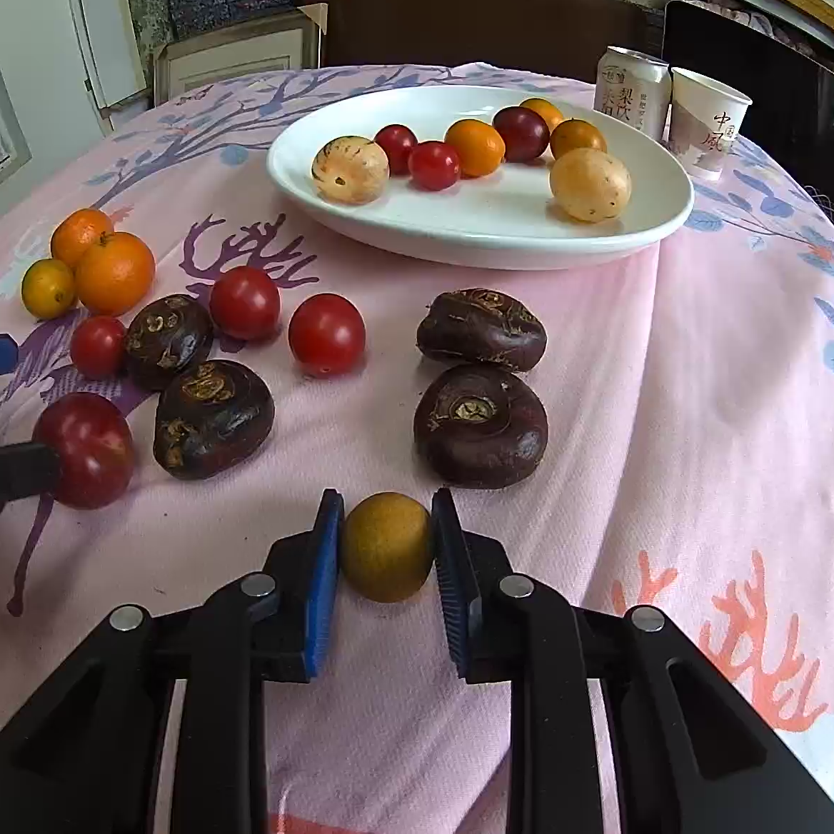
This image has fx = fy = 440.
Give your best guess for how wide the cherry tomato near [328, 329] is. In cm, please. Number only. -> 2.7
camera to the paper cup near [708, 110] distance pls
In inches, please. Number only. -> 8.3
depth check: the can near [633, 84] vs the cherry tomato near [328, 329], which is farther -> can
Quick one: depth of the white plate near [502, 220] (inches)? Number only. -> 8.2
